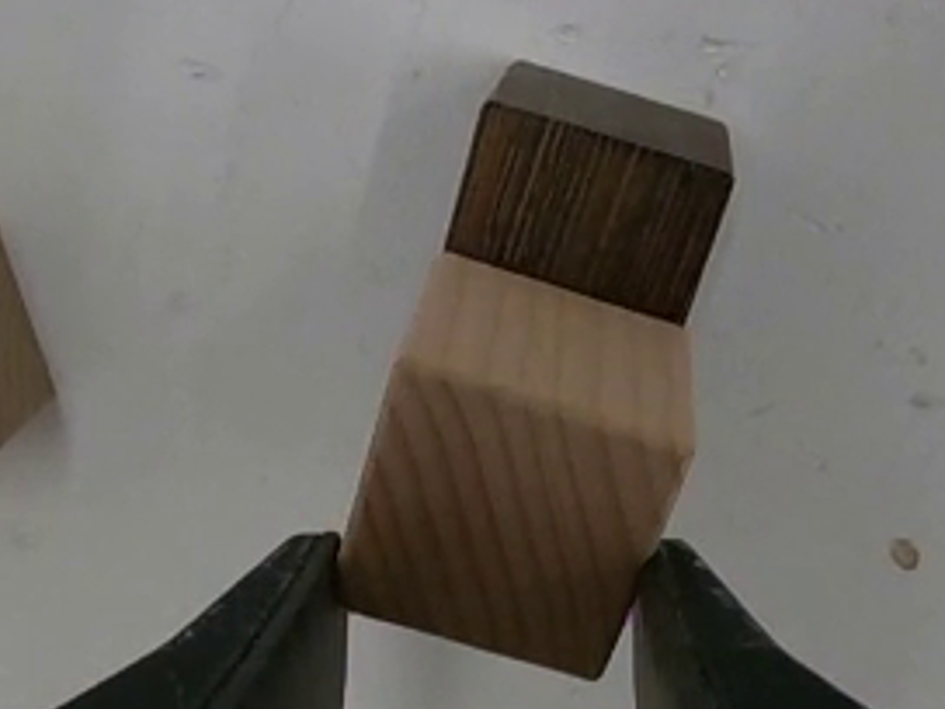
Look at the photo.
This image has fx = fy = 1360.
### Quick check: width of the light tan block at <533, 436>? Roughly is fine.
28 mm

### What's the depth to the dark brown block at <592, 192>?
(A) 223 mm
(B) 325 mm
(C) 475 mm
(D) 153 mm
D

